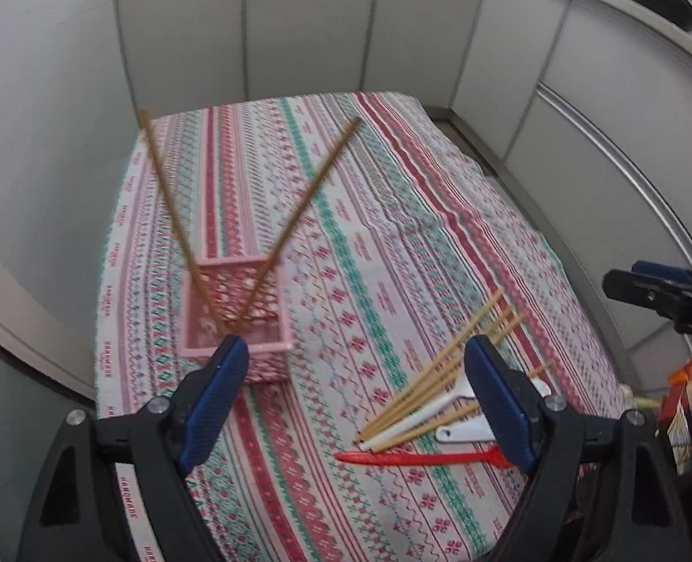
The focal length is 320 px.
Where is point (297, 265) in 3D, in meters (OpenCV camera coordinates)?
(-0.054, -0.017, 0.346)

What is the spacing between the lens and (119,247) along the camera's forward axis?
0.326 m

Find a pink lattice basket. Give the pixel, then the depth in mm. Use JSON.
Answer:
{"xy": [234, 306], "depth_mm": 253}

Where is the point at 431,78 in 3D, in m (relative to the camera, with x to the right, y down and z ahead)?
(0.331, -0.786, 1.021)

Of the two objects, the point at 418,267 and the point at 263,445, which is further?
the point at 418,267

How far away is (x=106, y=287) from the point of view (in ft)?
0.959

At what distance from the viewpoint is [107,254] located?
0.318m

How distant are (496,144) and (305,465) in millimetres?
1175

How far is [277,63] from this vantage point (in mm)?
816

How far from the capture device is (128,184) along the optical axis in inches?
15.22

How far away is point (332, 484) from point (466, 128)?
131.5 cm

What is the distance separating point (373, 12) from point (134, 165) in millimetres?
866

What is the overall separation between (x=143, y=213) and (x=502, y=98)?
113.3cm

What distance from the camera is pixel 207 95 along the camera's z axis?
2.698ft

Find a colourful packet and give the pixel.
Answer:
(690, 411)

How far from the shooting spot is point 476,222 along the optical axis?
0.417m

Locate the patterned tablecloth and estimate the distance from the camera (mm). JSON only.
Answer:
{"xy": [370, 240], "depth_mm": 375}

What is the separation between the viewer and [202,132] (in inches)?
18.59

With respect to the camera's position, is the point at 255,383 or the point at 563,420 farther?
the point at 255,383

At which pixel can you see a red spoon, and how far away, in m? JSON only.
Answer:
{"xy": [411, 458], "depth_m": 0.247}

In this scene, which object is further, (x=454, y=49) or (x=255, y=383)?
(x=454, y=49)
